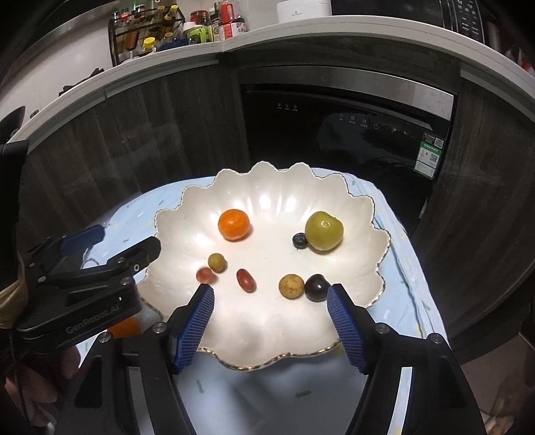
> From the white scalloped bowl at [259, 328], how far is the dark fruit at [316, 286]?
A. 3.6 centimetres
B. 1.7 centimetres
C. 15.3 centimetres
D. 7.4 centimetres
D.
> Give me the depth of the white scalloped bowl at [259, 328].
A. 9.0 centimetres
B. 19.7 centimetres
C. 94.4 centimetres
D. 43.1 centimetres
B.
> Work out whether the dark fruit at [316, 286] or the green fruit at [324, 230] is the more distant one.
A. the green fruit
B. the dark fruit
A.
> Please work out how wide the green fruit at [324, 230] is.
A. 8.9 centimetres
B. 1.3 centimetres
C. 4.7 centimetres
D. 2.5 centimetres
C.
